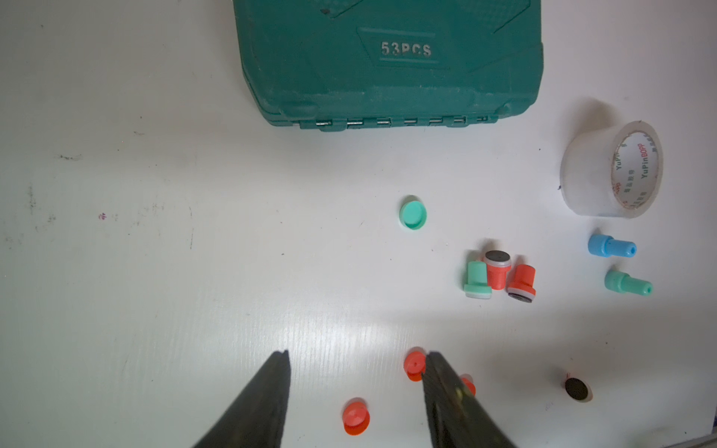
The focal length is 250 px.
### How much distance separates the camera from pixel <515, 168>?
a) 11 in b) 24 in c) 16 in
a

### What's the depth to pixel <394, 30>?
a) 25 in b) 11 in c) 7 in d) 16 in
c

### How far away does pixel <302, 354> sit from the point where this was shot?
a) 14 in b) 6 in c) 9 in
c

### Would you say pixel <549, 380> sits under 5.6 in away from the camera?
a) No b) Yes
a

